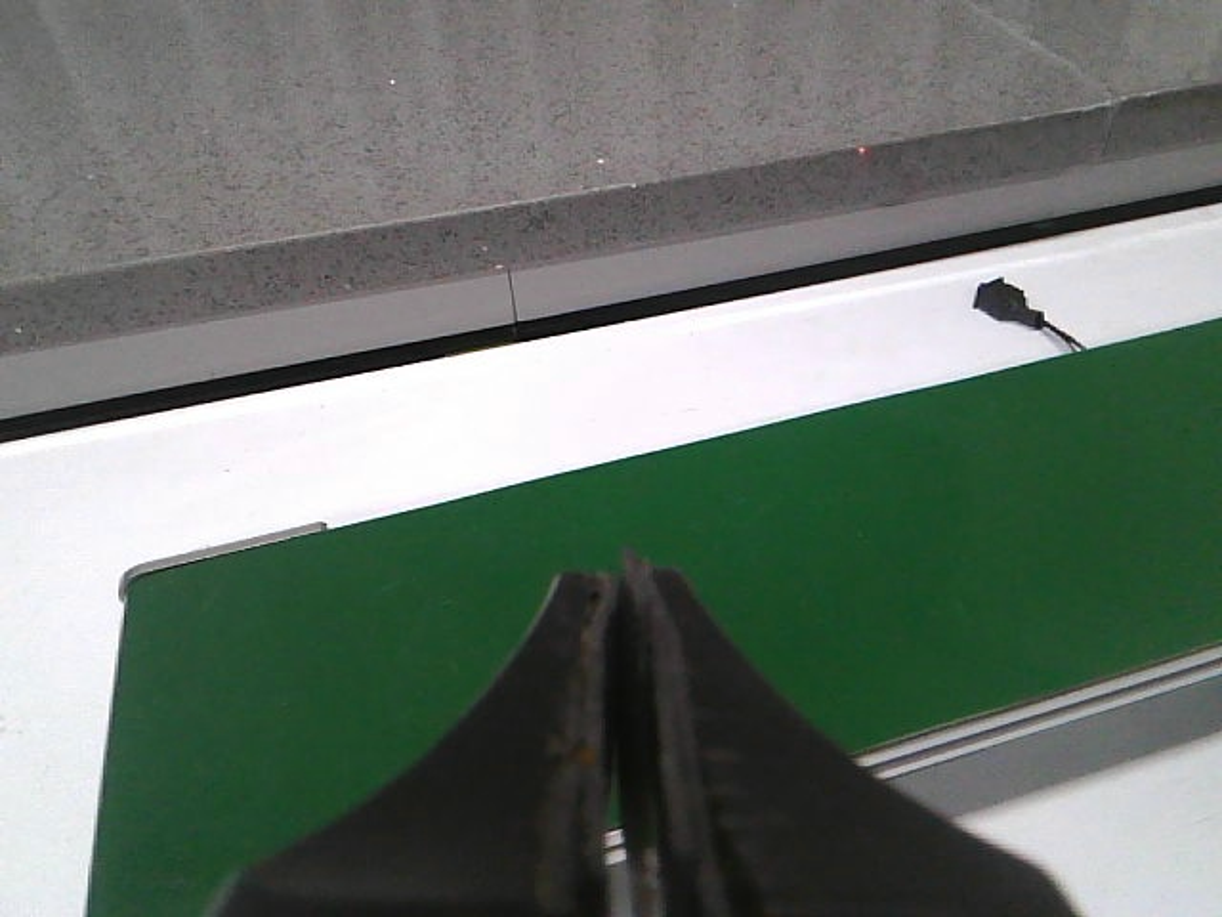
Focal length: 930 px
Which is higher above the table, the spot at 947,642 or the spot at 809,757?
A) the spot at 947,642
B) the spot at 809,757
B)
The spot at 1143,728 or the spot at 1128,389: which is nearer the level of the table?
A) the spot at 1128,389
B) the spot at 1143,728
B)
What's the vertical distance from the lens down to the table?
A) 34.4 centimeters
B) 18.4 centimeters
A)
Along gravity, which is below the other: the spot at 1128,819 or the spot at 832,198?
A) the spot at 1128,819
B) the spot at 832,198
A)
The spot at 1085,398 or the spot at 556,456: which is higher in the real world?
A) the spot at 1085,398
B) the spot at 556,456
A)
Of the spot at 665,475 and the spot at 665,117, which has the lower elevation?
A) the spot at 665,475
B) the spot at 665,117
A)
